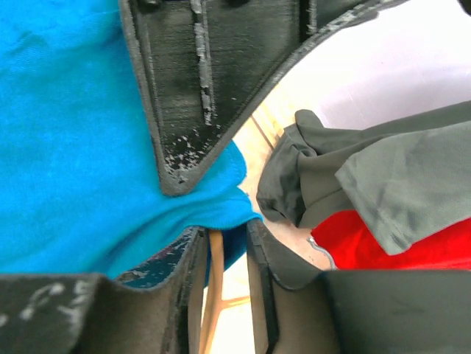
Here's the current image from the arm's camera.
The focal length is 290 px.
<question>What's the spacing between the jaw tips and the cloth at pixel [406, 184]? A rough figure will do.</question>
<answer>17 centimetres</answer>
